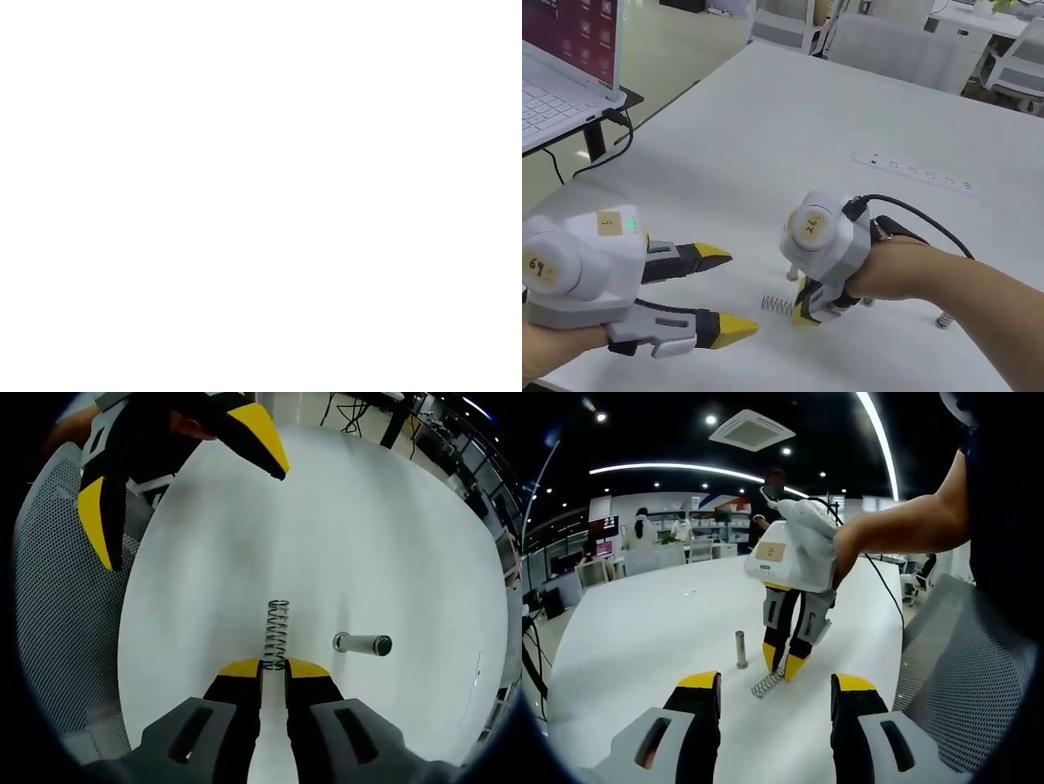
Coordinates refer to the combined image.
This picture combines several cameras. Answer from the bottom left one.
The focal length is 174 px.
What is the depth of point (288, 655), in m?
0.122
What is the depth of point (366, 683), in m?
0.113
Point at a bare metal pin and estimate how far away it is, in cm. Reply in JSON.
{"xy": [363, 644], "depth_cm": 8.5}
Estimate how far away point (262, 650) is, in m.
0.123
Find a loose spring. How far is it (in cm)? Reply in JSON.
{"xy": [277, 627], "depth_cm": 12.2}
